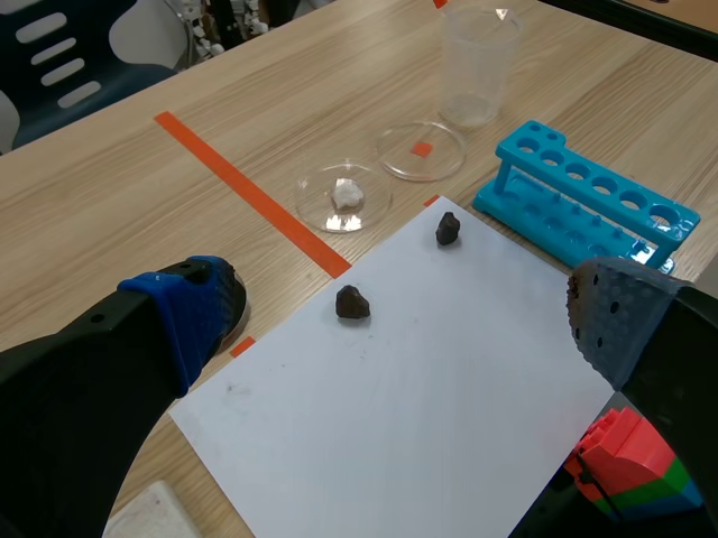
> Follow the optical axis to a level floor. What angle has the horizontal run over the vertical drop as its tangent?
36 degrees
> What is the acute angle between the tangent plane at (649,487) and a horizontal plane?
85 degrees
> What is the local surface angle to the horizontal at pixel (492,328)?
0 degrees
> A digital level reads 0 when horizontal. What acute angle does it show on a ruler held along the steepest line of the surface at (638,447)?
42 degrees
